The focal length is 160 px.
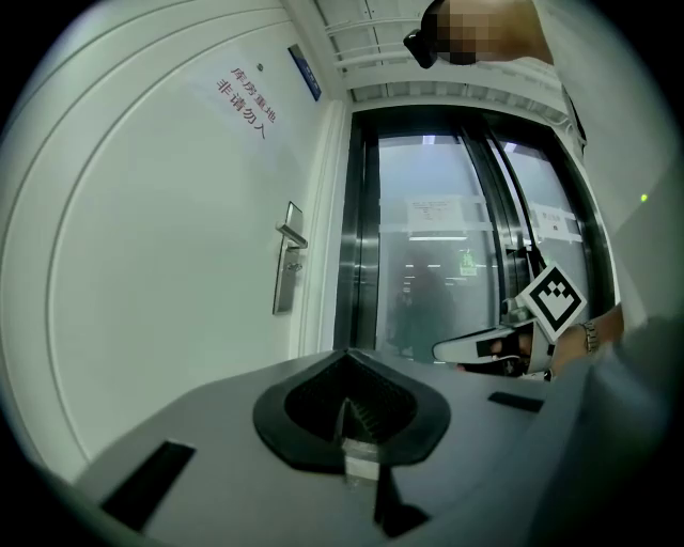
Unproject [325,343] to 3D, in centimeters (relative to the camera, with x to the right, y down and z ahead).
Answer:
(-7.2, 28.6, 61.6)

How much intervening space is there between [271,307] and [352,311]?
0.429 metres

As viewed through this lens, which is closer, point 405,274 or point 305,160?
point 305,160

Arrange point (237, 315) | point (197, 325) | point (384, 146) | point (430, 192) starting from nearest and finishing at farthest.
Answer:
point (197, 325) < point (237, 315) < point (430, 192) < point (384, 146)

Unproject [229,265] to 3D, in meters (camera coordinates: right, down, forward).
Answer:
(-0.224, -0.014, 0.279)

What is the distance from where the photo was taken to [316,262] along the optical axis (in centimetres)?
54.5

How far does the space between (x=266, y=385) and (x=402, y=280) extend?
32.85 inches

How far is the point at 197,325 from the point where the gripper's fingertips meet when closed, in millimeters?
275

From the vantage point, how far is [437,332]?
2.358 ft

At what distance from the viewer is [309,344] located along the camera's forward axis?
49.2cm

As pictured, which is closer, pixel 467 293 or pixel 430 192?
pixel 467 293

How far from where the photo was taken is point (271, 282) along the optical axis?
397 mm

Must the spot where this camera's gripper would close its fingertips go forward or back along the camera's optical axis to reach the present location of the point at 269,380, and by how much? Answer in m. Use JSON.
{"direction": "back", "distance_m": 0.044}

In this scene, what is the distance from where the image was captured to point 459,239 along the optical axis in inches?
29.46

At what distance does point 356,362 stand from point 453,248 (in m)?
0.896

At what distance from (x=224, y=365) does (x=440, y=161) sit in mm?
1406

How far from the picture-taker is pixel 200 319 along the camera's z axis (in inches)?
8.53

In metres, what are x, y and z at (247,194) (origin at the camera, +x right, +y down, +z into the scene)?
(-0.214, -0.174, 0.308)

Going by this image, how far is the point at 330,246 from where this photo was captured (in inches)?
26.23

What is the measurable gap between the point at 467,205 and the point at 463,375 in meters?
1.046

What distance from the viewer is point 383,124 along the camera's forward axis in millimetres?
1038

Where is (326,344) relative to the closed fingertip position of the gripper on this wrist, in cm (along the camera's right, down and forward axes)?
(-7.8, 24.4, 52.2)

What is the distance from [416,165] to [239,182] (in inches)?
42.01

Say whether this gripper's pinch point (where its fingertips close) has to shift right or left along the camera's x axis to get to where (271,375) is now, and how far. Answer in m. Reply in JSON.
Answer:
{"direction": "left", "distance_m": 0.045}

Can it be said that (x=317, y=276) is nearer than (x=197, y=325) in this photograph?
No

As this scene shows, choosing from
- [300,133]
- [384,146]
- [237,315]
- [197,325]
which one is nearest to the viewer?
[197,325]

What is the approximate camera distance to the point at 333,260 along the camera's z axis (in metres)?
0.719
